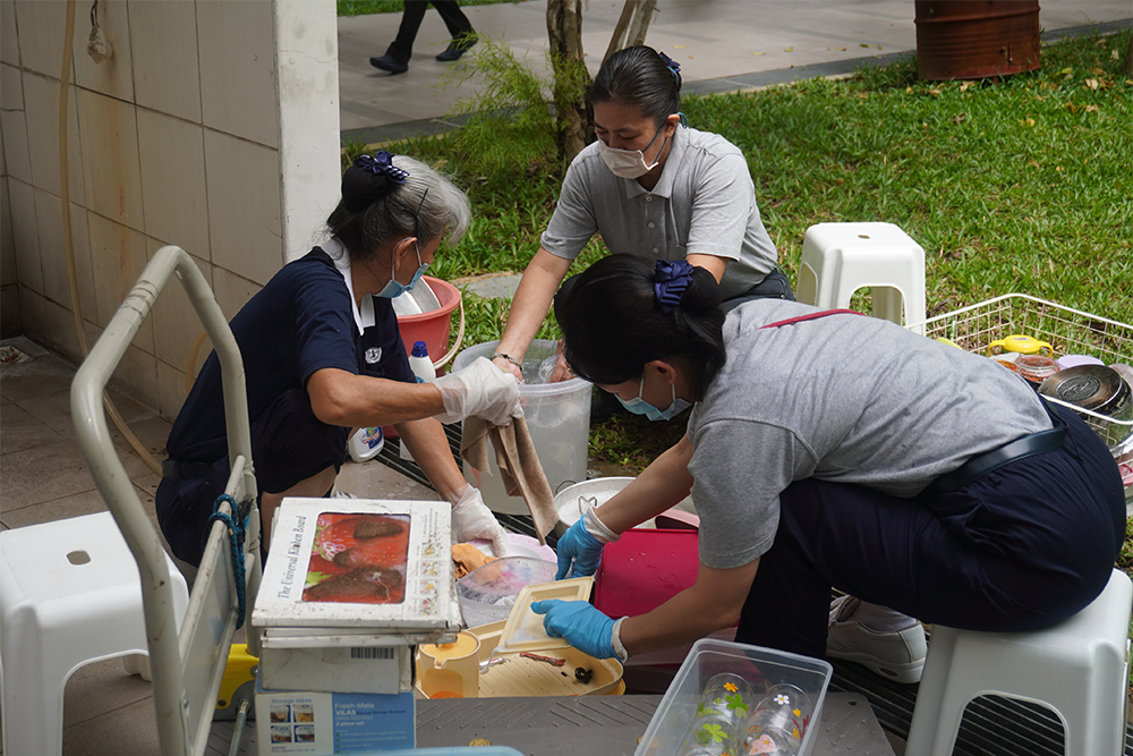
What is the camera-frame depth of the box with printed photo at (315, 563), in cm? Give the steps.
Edges: (252, 612), (461, 617)
Physical span parallel to the image plane ~ 30.7 cm
Span in pixels = sqrt((461 - 252)**2 + (617 - 612)**2) = 209 px
Focal length ~ 1010 px
Depth = focal length * physical span / span in pixels = 1010 * 30.7 / 209 = 148.4 cm
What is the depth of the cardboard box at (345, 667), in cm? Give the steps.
Edges: (259, 668), (411, 668)
Physical span parallel to the image plane ~ 21.4 cm
Span in pixels = 411 - 259 = 152 px
Depth = focal length * physical span / span in pixels = 1010 * 21.4 / 152 = 142.2 cm
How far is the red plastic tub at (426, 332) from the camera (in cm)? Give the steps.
Edges: (454, 286), (409, 354)
Physical span parallel to the image plane ~ 27.7 cm
Span in pixels = sqrt((454 - 409)**2 + (354 - 286)**2) = 82 px
Depth = focal length * physical span / span in pixels = 1010 * 27.7 / 82 = 341.2 cm
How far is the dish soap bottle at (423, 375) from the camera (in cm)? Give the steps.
Edges: (424, 342), (412, 461)
Physical span parallel to the image plane ~ 37.1 cm
Span in pixels = sqrt((424 - 412)**2 + (461 - 342)**2) = 120 px
Depth = focal length * physical span / span in pixels = 1010 * 37.1 / 120 = 312.3 cm
